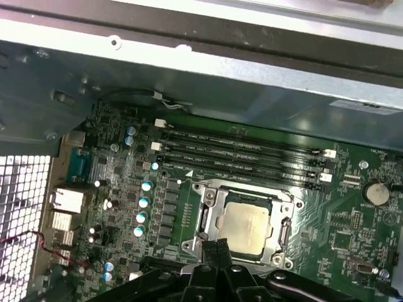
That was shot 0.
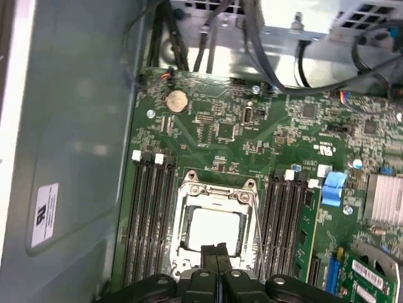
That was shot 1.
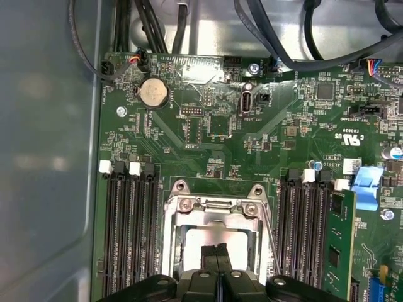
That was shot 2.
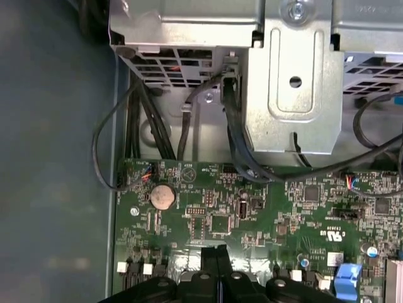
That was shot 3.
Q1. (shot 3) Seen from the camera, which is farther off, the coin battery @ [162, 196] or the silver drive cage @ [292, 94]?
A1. The coin battery.

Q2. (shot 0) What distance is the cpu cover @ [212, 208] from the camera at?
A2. 221 mm.

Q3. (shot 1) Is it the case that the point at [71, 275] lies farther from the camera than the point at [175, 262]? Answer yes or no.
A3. No.

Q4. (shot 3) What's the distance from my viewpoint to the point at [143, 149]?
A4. 226 mm.

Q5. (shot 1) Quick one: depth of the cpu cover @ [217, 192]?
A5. 228 mm.

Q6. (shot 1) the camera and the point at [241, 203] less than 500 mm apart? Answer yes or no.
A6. Yes.

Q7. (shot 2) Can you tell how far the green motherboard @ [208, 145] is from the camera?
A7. 181 mm.

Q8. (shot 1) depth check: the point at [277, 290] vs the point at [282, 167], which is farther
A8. The point at [282, 167].

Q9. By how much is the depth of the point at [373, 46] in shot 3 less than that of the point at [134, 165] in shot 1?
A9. 103 mm.

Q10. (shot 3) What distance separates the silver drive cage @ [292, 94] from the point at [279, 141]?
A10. 24 mm.

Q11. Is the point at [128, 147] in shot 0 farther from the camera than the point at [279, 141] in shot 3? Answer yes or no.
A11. Yes.

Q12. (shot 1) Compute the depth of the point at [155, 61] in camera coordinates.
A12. 249 mm.

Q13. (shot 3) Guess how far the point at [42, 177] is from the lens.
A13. 120 mm.

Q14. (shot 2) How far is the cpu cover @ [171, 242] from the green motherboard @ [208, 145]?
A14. 74 mm.

